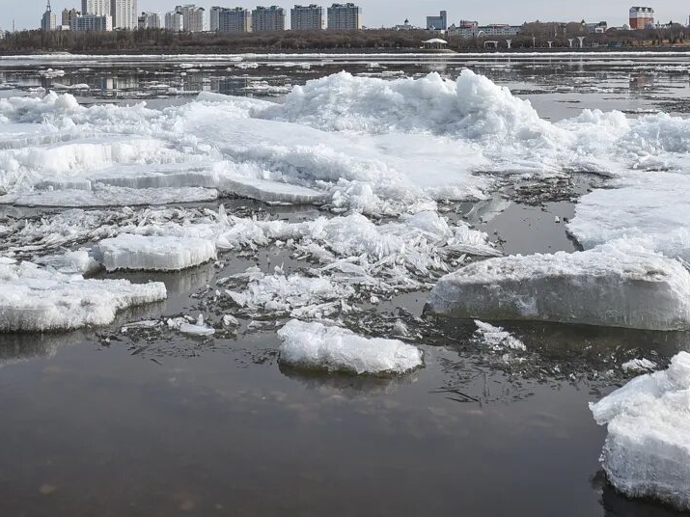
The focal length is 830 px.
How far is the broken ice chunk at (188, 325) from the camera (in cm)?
548.0
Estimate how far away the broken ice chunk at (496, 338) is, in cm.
530.5
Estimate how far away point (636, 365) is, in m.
4.895
